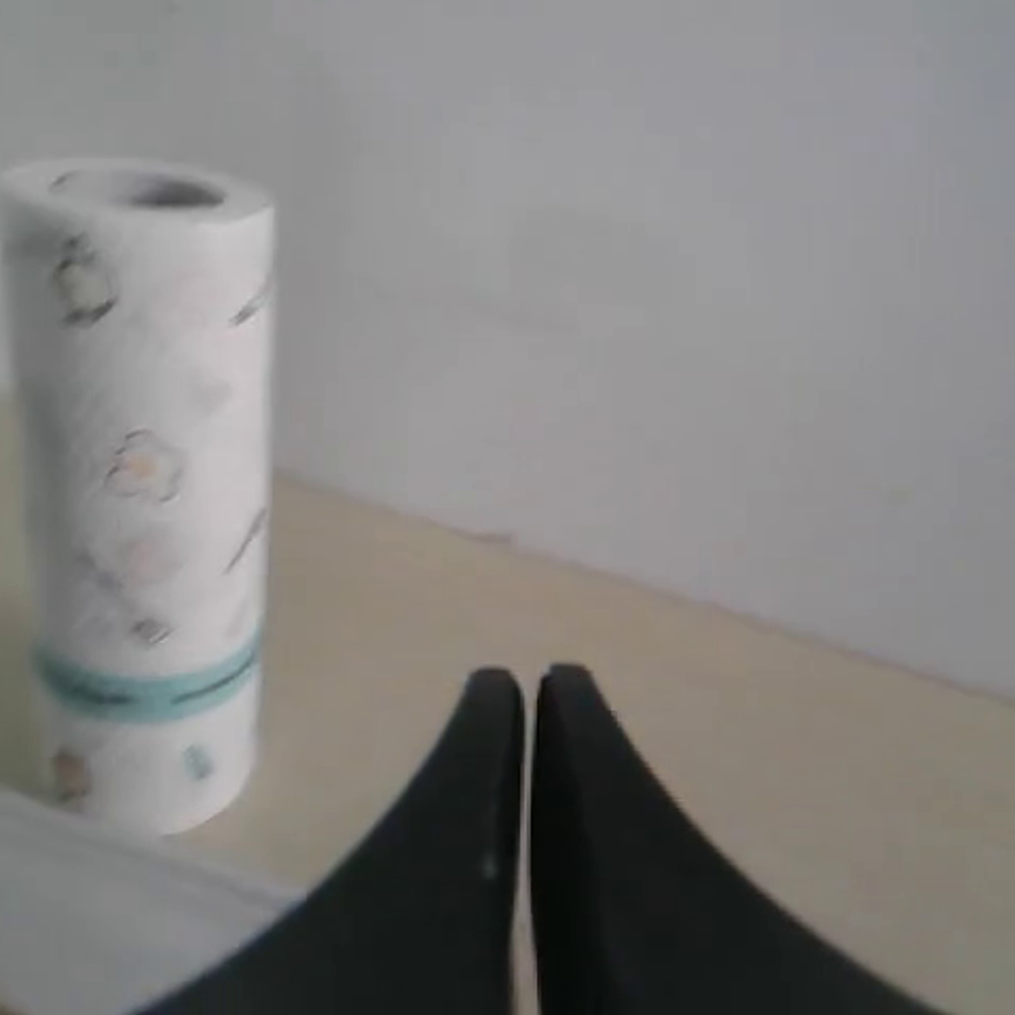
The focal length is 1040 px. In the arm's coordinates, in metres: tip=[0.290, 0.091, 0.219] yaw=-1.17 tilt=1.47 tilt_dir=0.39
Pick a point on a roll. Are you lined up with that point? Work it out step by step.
Roll: at (136, 263)
Spot straight below the gripper: below the picture
Offset right in the picture ≈ -0.105 m
Offset up in the picture ≈ 0.180 m
Picture right, in the arm's axes = (cos(yaw), sin(yaw)) = (cos(-1.17), sin(-1.17)) = (0.390, -0.921)
Picture up, in the arm's axes = (-sin(yaw), cos(yaw)) = (0.921, 0.390)
Move = offset right * picture right + offset up * picture up = -0.105 * (0.390, -0.921) + 0.180 * (0.921, 0.390) = (0.125, 0.167) m
New position = tip + move = (0.290, 0.091) + (0.125, 0.167) = (0.415, 0.258) m
Distance to move = sqrt(0.125^2 + 0.167^2) = 0.209 m
Lined up (within 0.02 m)? 0.209 >= 0.02, so no
